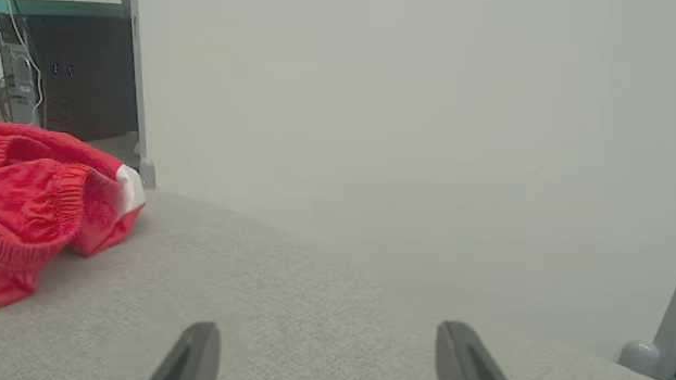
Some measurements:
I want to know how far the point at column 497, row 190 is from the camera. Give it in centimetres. About 68.8 cm.
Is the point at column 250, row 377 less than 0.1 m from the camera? no
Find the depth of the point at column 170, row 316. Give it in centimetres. It's about 29.6 cm away.
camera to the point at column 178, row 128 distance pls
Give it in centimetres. 105.8 cm or so.
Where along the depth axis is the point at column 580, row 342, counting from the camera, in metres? Looks like 0.646 m.
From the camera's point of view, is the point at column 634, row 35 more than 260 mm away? yes
